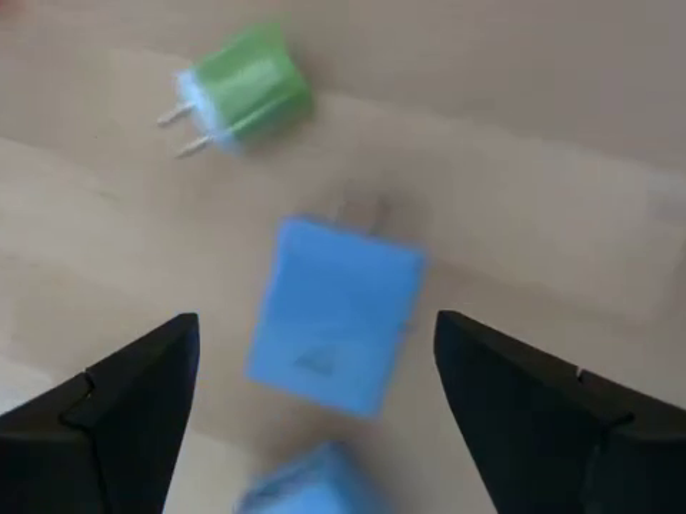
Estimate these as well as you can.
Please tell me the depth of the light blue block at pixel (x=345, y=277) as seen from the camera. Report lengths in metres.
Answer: 0.14 metres
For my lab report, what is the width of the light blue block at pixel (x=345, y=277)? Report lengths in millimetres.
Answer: 43 millimetres
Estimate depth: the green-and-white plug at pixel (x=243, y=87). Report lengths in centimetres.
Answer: 14 centimetres
